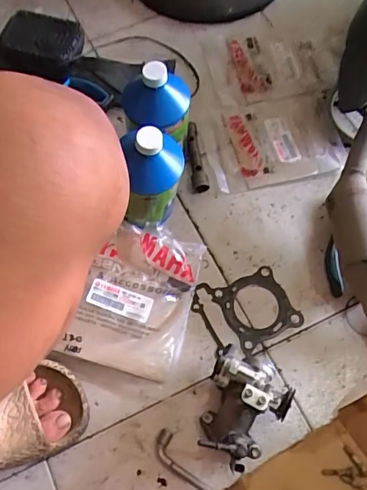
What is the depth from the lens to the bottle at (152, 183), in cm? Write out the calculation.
Edges: (150, 125), (156, 225)
Physical span parallel to the image plane ≈ 12.6 cm
Span in the image = √((156 - 150)² + (225 - 125)²) = 100 px
Focal length ≈ 470 px
Distance = focal length · physical span / span in the image = 470 · 12.6 / 100 = 59.2 cm
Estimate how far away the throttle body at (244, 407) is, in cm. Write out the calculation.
Edges: (262, 360), (217, 450)
Physical span parallel to the image plane ≈ 11.1 cm
Span in the image = √((262 - 217)² + (450 - 360)²) = 101 px
Distance = focal length · physical span / span in the image = 470 · 11.1 / 101 = 51.7 cm
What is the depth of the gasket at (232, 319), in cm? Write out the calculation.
Edges: (202, 282), (251, 354)
Physical span parallel to the image plane ≈ 11.3 cm
Span in the image = √((251 - 202)² + (354 - 282)²) = 87 px
Distance = focal length · physical span / span in the image = 470 · 11.3 / 87 = 61.0 cm
